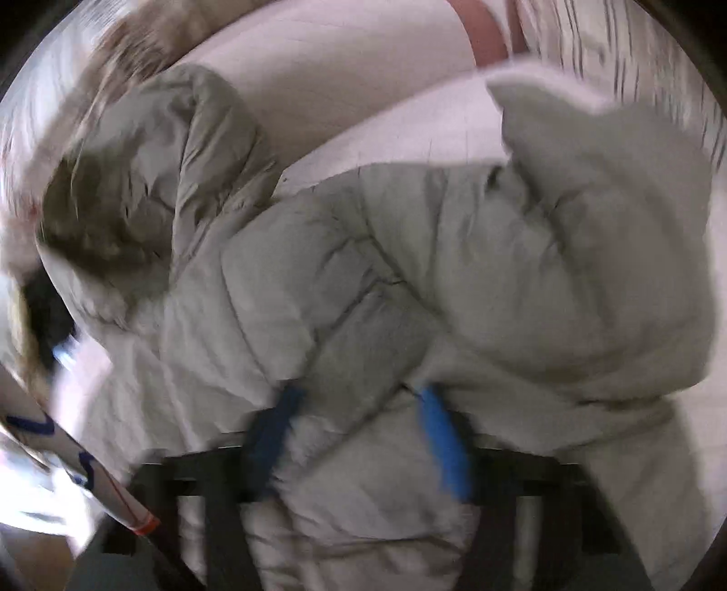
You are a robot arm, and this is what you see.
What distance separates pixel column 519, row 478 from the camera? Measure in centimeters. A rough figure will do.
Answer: Pixel column 519, row 478 sits about 6 centimeters away.
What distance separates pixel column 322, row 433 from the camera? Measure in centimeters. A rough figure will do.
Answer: Pixel column 322, row 433 sits about 10 centimeters away.
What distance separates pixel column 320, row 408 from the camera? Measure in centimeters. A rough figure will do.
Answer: Pixel column 320, row 408 sits about 10 centimeters away.
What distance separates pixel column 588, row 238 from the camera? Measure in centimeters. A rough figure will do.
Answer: Pixel column 588, row 238 sits about 8 centimeters away.
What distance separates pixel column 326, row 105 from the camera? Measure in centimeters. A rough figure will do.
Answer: Pixel column 326, row 105 sits about 25 centimeters away.
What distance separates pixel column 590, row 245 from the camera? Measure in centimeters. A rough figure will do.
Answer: Pixel column 590, row 245 sits about 8 centimeters away.
